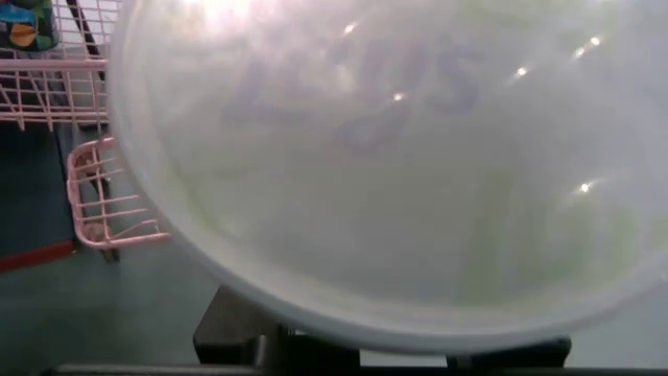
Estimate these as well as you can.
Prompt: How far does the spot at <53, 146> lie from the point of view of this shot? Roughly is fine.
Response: 86 cm

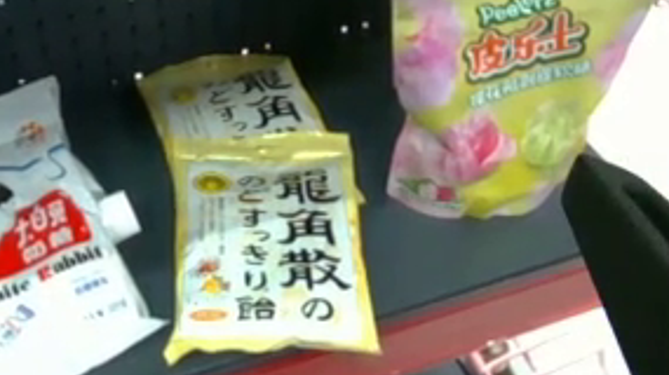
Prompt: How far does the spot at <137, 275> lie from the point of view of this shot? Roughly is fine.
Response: 51 cm

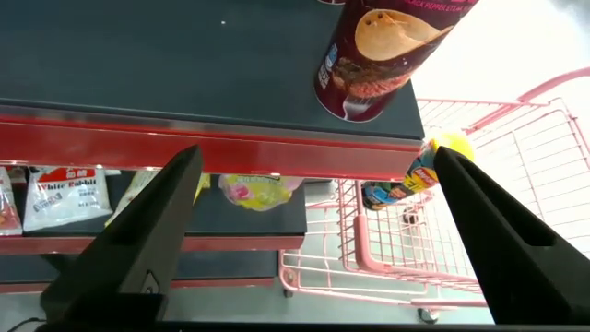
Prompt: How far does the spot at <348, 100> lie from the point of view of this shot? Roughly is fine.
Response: 23 cm

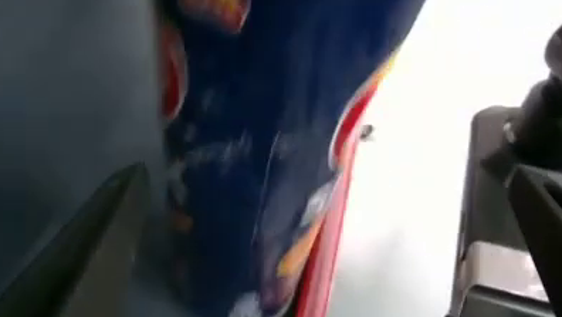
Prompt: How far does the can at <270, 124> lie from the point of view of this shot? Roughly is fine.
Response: 14 cm

